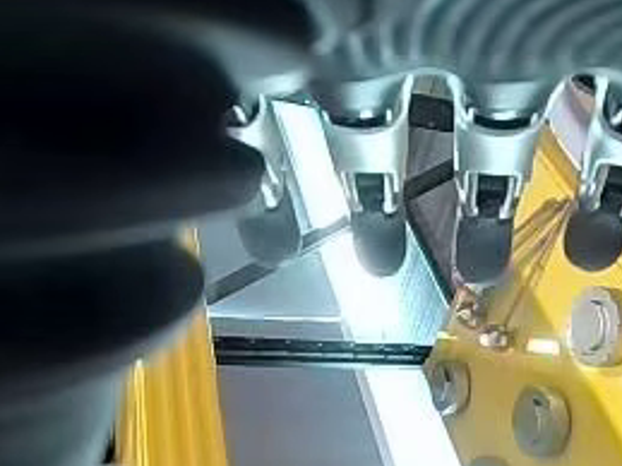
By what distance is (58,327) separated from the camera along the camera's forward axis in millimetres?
73

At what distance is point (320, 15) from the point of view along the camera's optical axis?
0.255 ft

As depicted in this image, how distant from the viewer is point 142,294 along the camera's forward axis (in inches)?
3.09

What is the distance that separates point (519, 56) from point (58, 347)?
6.2 centimetres

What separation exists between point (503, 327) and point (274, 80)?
91.3cm

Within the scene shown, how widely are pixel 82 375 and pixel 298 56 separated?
0.127 ft

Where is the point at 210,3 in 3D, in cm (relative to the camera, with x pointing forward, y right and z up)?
(6.8, -0.8, 1.9)

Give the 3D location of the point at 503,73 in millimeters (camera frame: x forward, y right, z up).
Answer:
(97, 24, 20)

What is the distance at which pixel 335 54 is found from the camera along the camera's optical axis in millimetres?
92

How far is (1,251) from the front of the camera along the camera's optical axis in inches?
2.64

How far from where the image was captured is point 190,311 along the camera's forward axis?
3.42 inches

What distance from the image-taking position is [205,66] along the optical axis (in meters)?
0.07

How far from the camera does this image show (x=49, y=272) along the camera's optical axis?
0.233 ft

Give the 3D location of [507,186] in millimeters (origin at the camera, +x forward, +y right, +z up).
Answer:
(177, 46, 11)

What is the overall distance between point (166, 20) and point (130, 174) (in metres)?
0.01

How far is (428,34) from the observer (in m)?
0.09
